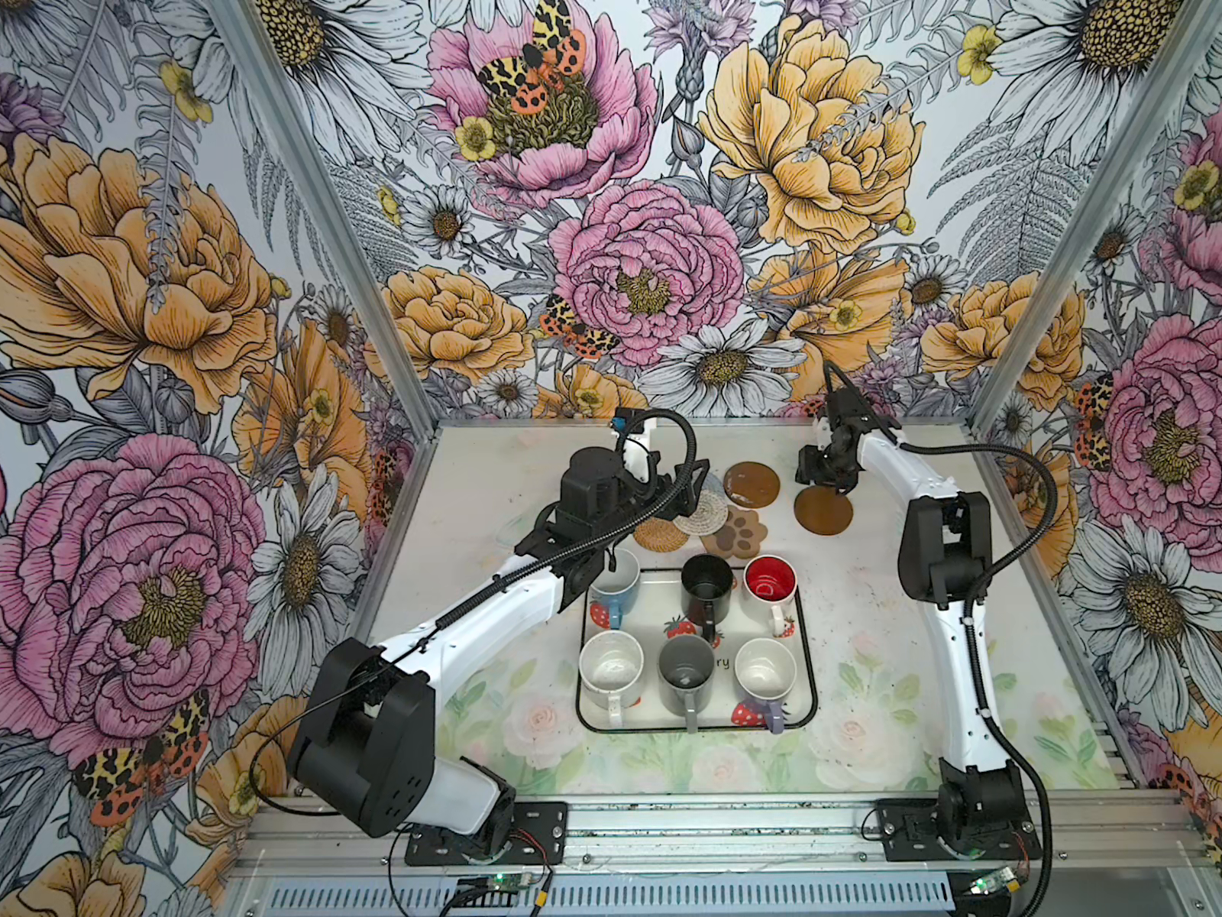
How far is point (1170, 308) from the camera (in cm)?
80.2
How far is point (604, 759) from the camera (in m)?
0.81
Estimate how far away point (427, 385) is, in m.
1.21
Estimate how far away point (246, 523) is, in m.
0.76
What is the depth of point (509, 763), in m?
0.81
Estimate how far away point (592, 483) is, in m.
0.61
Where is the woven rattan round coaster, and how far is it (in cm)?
(657, 534), 105.8 cm
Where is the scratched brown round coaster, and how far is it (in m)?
(751, 484), 1.140 m
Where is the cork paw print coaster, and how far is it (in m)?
(741, 534), 1.059 m
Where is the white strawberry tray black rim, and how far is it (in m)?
(658, 669), 0.786 m
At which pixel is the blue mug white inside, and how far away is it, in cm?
(615, 592), 86.8 cm
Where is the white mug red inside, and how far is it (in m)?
(768, 582), 0.965 m
